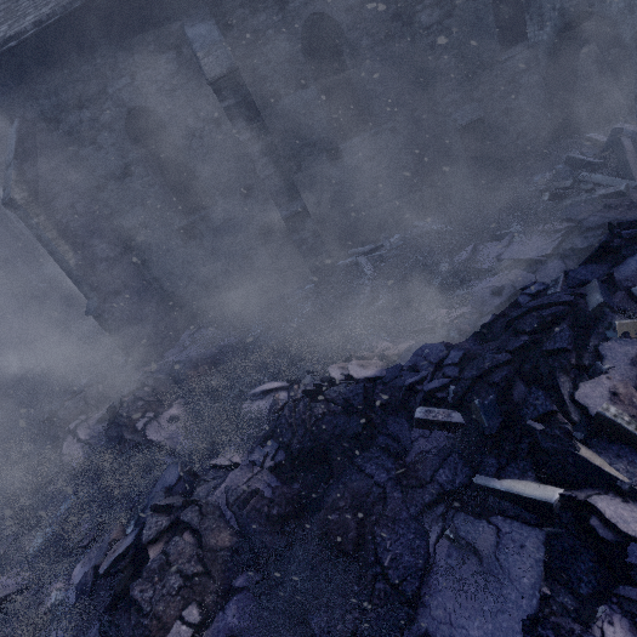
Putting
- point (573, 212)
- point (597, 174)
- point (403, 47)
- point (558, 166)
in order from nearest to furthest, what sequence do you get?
1. point (573, 212)
2. point (597, 174)
3. point (403, 47)
4. point (558, 166)

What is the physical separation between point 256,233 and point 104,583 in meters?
7.69

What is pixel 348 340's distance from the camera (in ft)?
23.1

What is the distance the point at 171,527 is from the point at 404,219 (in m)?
8.85

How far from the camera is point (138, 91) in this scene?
8397 mm

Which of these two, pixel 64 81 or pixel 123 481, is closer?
pixel 123 481

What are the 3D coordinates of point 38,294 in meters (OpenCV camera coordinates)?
(-12.74, -1.11, 17.76)

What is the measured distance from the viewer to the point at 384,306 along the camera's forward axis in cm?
724

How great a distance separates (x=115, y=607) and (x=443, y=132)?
1049 centimetres

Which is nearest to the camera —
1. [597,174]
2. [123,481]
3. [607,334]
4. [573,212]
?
[607,334]

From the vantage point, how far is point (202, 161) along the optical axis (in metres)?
9.19

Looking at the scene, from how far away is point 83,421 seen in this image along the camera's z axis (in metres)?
8.67

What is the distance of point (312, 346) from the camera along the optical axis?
7319 mm

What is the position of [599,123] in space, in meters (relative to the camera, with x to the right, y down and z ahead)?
(7.43, -5.16, 10.21)

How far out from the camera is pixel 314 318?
796cm

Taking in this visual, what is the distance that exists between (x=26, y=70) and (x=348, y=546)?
1046 cm

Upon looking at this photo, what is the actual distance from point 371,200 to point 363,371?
19.7 ft

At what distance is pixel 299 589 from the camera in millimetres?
3921

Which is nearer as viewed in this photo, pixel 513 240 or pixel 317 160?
pixel 513 240

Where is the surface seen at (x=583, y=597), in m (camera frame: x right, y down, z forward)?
(2.06, 2.17, 3.00)

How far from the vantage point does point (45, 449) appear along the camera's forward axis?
29.1ft

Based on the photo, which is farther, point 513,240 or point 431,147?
point 431,147

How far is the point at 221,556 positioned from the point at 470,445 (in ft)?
10.2
